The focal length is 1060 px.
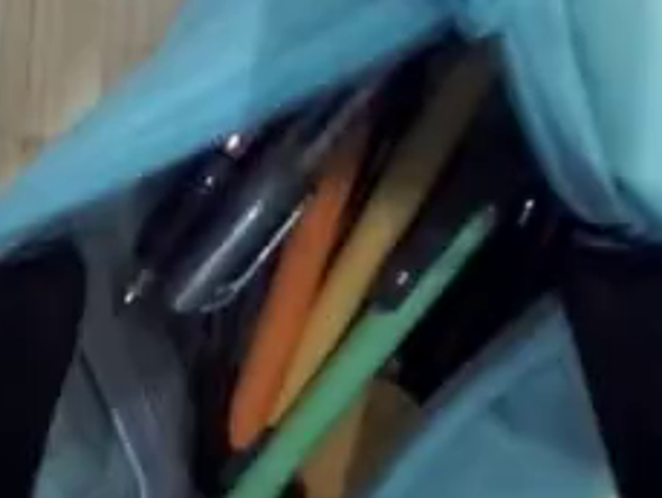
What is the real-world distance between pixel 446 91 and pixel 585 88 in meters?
0.040

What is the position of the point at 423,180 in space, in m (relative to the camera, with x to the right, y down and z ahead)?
(0.018, -0.013, 0.206)

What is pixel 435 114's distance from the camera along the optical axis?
0.205m

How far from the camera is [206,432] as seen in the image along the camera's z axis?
24.4cm

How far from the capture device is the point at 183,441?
24.0cm

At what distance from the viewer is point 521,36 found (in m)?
0.168

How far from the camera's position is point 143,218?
0.675 feet

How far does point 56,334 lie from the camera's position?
18.3 cm

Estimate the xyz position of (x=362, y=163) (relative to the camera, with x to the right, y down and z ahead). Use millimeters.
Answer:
(6, -17, 208)

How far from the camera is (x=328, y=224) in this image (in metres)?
0.207

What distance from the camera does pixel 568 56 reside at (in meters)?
0.168

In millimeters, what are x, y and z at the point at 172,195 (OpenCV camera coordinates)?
(-31, -11, 204)

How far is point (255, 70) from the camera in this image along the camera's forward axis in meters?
0.176
